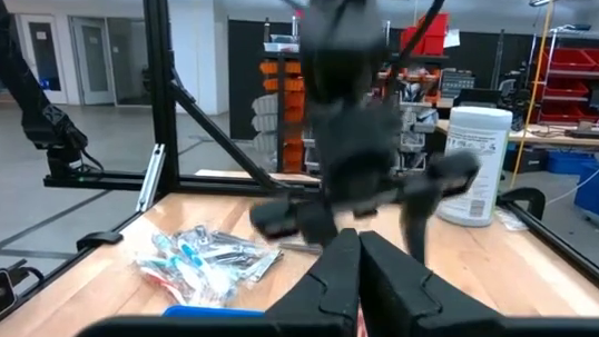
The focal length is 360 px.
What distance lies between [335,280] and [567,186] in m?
4.148

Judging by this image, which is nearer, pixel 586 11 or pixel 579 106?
pixel 579 106

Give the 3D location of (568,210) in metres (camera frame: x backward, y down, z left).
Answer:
(-2.951, 0.366, -2.336)

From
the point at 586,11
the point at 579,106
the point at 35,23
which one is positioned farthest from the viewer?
the point at 35,23

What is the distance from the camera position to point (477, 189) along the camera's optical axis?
0.625 meters

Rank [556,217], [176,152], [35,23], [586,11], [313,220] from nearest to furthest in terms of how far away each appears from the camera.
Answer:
[313,220], [176,152], [556,217], [586,11], [35,23]

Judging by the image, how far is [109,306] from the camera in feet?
1.383

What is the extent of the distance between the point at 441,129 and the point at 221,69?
3.730m

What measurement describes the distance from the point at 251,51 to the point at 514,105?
254.3cm

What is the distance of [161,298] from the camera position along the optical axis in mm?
435

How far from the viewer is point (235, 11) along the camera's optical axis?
4969 mm

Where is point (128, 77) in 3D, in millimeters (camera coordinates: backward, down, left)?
(-5449, -1334, 2493)

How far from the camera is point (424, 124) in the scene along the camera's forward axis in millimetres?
2171

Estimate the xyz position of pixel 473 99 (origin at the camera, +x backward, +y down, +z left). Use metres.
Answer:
(-2.148, -0.422, -1.069)

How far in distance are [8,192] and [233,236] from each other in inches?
142.08

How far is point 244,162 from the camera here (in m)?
0.770

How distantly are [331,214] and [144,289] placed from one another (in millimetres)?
304

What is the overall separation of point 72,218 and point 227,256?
2776mm

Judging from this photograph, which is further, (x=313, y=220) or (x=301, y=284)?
(x=313, y=220)

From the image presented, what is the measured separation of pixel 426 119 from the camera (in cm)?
218.7

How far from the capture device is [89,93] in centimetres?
543.3

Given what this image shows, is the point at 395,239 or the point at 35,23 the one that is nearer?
the point at 395,239

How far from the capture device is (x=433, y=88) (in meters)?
2.212
